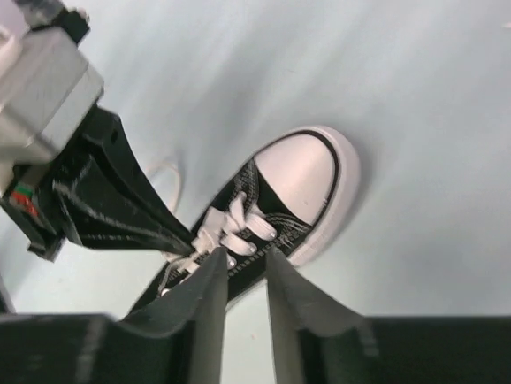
In this image, the shoe located at x=286, y=201 sits on the gripper's right.
The along-axis distance from the fingertips to the shoe located at x=286, y=201 works out to 6.9 cm.
